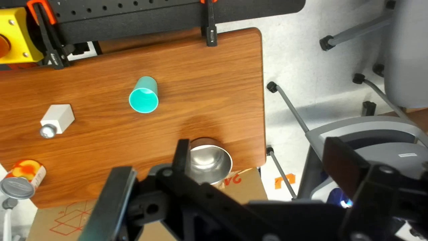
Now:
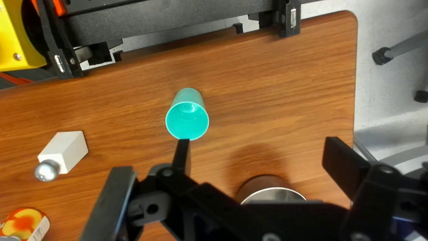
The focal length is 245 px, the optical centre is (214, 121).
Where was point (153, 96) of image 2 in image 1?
[122, 81]
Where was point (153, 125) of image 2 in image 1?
[122, 101]
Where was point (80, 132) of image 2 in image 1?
[68, 105]
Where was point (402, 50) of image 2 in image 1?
[342, 39]
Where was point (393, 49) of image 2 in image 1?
[335, 38]
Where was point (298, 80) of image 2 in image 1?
[223, 73]
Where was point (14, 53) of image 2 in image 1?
[23, 52]
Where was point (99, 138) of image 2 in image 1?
[82, 109]
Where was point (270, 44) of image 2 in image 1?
[202, 49]
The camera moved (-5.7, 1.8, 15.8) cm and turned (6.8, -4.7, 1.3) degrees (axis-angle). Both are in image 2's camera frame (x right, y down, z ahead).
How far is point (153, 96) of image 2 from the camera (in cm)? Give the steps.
Same point in image 1: (122, 81)
Lens distortion: small
Corrected for the turn = (122, 81) rotated by (-6.8, 4.7, -1.3) degrees = (145, 113)
Disparity in y = 113 - 96 = 17 px
Pixels from centre = 113 - 121 = -8 px
Depth = (focal length * move down - pixels from centre * move ahead) / disparity = (245 * 1.8 - (-8) * 15.8) / 17 = (441 - (-126.4)) / 17 = 567.4 / 17 = 33.4 cm
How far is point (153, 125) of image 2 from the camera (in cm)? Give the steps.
Same point in image 1: (122, 101)
Lens distortion: small
Corrected for the turn = (122, 101) rotated by (-6.8, 4.7, -1.3) degrees = (144, 132)
Disparity in x = 144 - 153 = -9 px, too small to triangulate
Depth ≈ 34.9 cm
